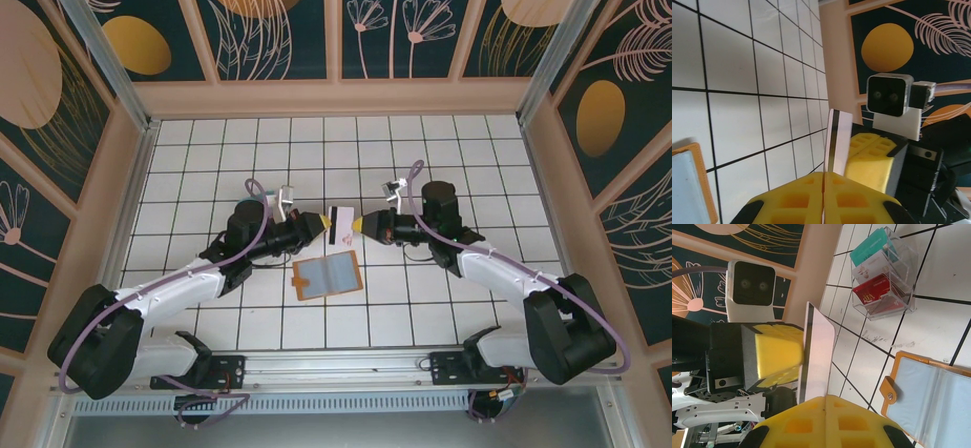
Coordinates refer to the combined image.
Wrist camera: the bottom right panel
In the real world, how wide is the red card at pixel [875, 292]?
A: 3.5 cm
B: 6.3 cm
A
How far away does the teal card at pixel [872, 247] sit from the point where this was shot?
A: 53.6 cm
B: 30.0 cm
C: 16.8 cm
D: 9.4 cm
B
